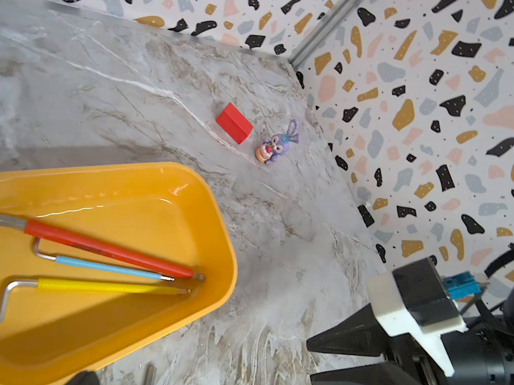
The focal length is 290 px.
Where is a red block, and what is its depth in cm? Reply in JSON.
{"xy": [232, 121], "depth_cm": 47.6}
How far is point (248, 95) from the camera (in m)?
0.572
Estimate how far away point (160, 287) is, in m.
0.329
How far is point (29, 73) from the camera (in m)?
0.328
